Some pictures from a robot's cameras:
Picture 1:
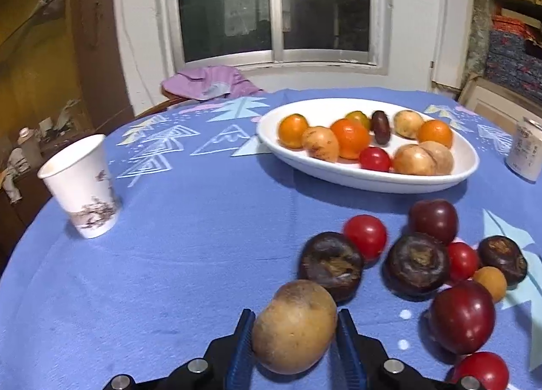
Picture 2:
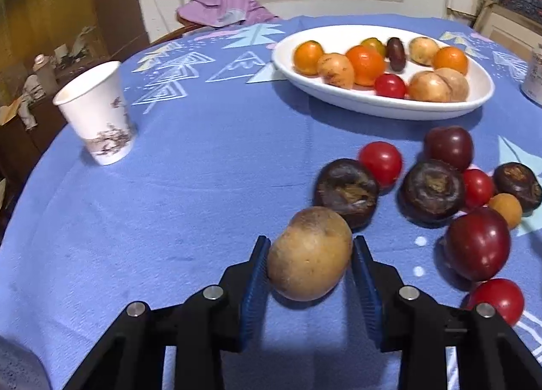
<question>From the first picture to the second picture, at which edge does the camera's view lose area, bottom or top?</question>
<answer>top</answer>
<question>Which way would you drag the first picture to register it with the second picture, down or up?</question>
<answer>up</answer>
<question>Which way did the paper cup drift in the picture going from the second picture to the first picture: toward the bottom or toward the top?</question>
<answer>toward the bottom</answer>
